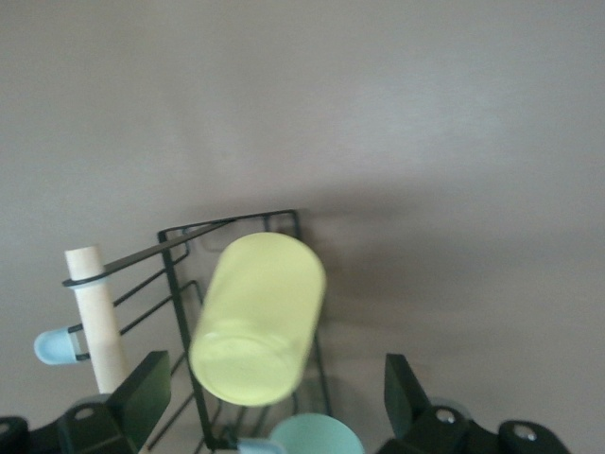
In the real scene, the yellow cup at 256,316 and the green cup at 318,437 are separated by 11.6 cm, point to point.
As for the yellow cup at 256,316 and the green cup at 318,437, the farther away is the green cup.
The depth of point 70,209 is 36.3 cm.
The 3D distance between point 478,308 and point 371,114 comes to 18.5 cm.
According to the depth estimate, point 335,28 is 29.0 cm from the camera.
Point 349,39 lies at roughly 29.0 cm from the camera.
